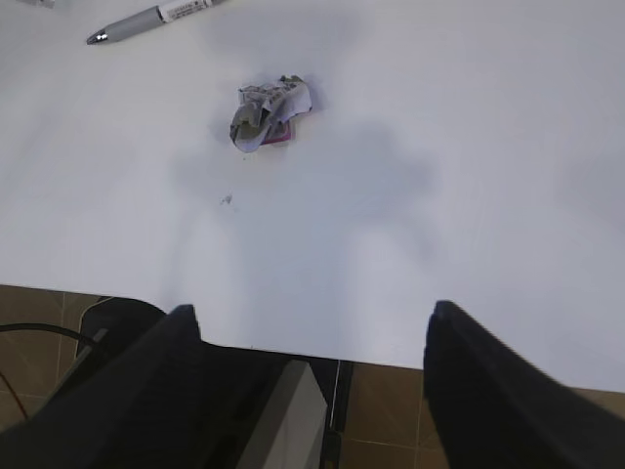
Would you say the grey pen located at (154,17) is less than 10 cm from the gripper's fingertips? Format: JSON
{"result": false}

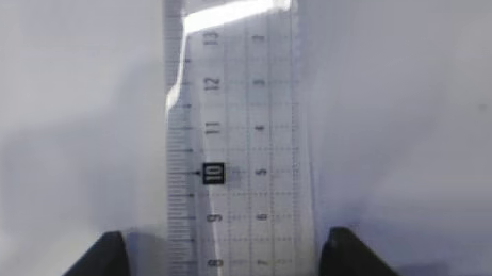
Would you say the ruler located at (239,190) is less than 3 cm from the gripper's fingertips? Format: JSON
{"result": true}

